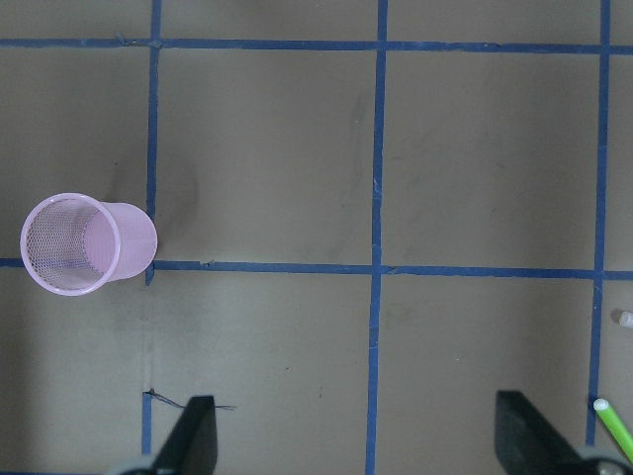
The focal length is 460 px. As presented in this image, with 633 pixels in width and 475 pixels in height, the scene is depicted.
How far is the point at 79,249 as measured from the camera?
488mm

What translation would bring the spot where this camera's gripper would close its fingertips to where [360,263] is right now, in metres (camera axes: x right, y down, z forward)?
(0.034, -0.029, 0.337)

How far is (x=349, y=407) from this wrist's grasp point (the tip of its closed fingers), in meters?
0.365

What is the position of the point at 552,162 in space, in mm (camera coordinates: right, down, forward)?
(250, -80, 491)

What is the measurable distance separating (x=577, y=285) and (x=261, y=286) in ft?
1.114

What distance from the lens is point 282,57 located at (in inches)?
19.40

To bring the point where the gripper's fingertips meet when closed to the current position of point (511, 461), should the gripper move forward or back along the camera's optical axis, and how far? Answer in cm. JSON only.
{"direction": "back", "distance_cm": 2.7}

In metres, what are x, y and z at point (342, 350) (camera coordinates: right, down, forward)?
(0.026, 0.123, 0.500)

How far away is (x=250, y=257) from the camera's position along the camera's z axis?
0.499 meters

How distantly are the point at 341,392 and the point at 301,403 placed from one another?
46 mm

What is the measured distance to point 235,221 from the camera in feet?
1.634

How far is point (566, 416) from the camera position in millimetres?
498

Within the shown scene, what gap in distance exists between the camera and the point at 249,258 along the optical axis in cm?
49.9

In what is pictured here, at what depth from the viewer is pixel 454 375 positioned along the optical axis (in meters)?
0.498

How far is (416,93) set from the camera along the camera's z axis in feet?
1.612

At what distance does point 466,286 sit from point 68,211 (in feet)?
1.344

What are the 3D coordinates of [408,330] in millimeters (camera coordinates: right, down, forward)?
(98, 100, 498)

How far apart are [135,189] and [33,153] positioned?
4.72 inches

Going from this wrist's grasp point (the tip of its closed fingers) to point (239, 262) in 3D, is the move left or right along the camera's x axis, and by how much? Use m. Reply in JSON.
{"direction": "left", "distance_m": 0.097}

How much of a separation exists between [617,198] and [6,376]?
0.695 metres

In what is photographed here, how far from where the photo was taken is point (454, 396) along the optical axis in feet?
1.637

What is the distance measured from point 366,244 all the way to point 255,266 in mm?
122
